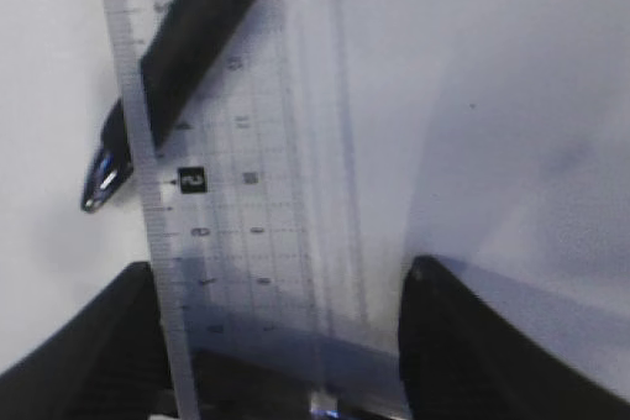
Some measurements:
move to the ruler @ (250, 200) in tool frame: left: 5mm, then up: 19mm, then back: 2mm
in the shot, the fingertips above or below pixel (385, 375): above
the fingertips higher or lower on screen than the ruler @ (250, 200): lower
